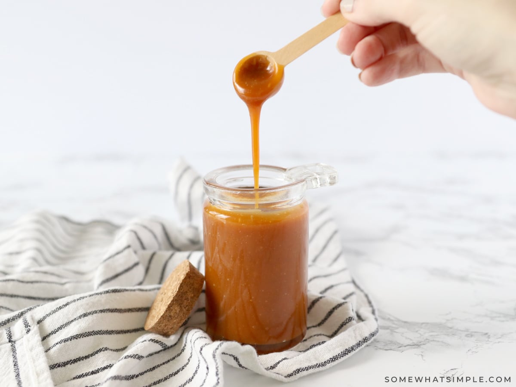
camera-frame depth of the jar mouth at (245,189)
49.8 cm

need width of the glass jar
5.8 cm

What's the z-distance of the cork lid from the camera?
52.0 cm

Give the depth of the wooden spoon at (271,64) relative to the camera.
51.6 cm

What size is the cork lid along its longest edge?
4.4 cm

